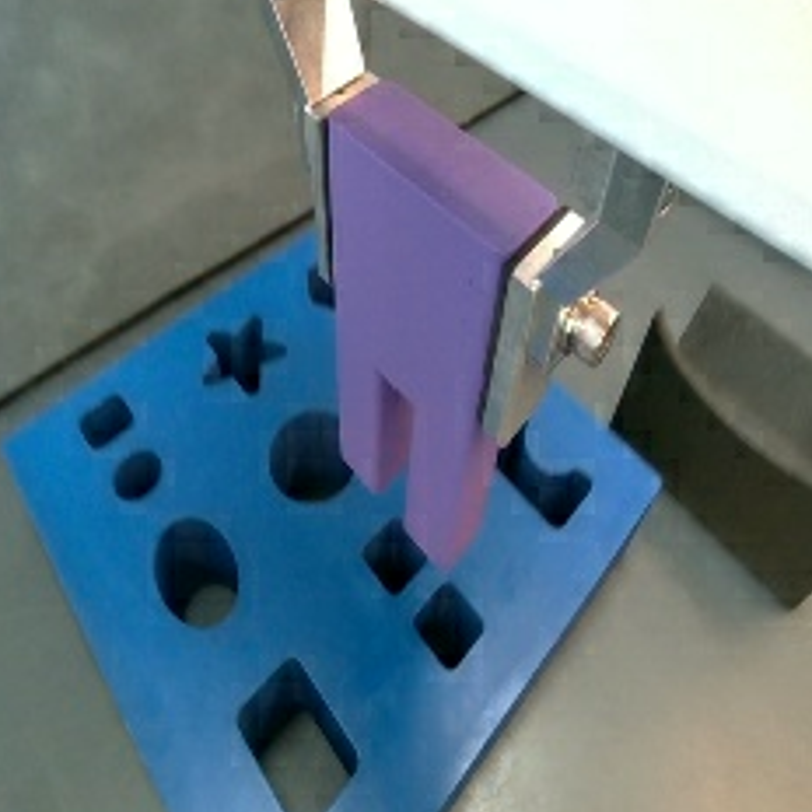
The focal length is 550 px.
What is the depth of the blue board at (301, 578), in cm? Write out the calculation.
Actual span ≈ 23.9 cm
Edge pixels: (52, 410), (505, 716)
Span in pixels = √((505 - 52)² + (716 - 410)²) = 547 px
Depth = focal length · actual span / span in pixels = 550 · 23.9 / 547 = 24.0 cm
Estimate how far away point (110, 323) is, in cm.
36.2
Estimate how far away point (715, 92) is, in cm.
6.5
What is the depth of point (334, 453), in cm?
29.4
